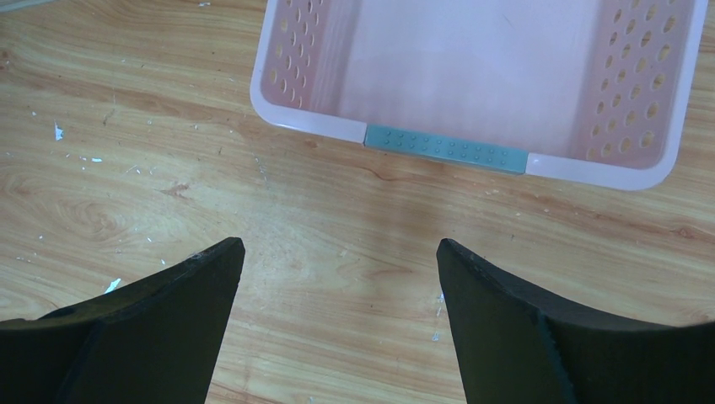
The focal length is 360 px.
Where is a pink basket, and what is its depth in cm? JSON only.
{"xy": [547, 82], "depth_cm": 25.1}
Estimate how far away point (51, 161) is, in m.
0.294
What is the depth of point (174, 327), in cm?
9.3
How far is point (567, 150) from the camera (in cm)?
24.8
